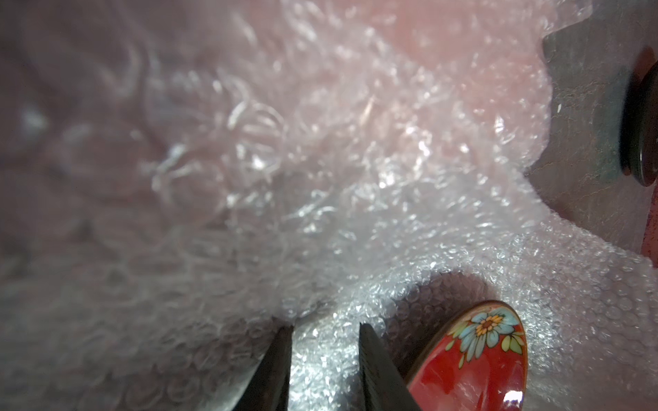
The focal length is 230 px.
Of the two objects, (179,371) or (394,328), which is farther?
(394,328)

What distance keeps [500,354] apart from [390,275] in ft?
0.420

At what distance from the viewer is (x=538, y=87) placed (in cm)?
9.8

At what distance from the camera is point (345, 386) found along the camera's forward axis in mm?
118

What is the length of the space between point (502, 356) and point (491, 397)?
3.4 cm

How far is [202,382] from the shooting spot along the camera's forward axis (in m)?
0.089

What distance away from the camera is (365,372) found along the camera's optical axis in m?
0.081

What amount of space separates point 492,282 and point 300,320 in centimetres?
15.9

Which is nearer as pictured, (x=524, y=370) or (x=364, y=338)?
(x=364, y=338)

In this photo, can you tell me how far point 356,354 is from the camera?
0.118 m

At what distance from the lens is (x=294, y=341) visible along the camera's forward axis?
102 mm

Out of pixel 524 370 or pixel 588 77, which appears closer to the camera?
pixel 524 370

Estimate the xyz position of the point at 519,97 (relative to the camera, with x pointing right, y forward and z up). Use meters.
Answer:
(0.073, 0.090, 0.038)

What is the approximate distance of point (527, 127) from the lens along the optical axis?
99mm

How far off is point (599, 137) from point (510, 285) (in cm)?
20.2

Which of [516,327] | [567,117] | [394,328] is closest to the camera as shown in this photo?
[394,328]

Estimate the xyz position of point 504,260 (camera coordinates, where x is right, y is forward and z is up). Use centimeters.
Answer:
(13.7, 18.6, -4.1)

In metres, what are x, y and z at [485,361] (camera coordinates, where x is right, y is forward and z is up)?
(0.115, 0.174, -0.107)

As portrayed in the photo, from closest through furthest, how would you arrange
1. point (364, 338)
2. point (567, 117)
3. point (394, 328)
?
point (364, 338)
point (394, 328)
point (567, 117)

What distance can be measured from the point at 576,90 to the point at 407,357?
0.856 ft

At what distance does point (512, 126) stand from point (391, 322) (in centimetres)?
10.4

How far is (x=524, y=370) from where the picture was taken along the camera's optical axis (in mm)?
182

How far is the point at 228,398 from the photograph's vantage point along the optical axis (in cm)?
9.2
